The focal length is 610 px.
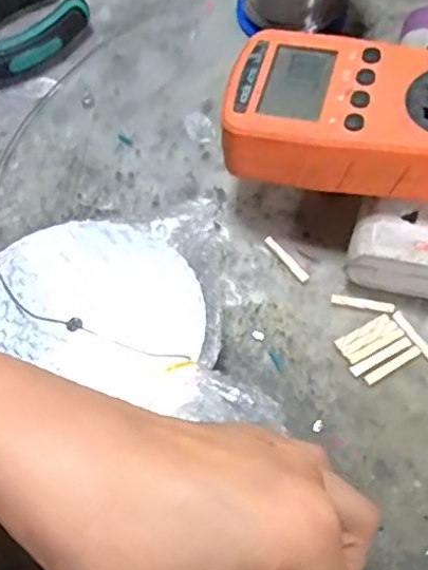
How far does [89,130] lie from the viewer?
367 mm

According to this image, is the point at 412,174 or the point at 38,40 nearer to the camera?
the point at 412,174

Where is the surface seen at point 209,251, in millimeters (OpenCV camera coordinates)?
(-2, -14, 304)

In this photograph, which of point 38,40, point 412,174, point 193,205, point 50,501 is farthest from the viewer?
point 38,40

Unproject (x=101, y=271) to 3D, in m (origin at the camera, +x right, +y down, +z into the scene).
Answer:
(-0.052, -0.004, 0.289)

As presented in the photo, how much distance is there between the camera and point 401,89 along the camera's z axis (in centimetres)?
29.7

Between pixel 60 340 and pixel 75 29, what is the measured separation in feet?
0.71

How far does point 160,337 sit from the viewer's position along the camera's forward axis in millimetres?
265

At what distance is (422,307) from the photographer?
31.0 cm

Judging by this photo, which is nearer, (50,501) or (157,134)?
(50,501)

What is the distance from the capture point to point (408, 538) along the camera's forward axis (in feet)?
0.81

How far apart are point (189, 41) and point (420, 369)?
243 mm

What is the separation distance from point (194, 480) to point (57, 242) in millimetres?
182

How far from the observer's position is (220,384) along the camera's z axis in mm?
248

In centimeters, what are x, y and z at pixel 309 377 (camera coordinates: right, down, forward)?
(4.5, 4.5, 28.8)

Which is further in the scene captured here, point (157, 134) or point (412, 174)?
point (157, 134)

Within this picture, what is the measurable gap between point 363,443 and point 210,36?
10.41 inches

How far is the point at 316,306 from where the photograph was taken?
309 millimetres

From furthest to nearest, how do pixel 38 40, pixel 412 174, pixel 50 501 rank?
pixel 38 40, pixel 412 174, pixel 50 501

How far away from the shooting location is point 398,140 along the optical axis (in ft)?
0.93

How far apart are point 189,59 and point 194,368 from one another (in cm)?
21.6

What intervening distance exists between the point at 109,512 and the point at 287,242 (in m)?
0.21

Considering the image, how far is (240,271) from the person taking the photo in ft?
1.04
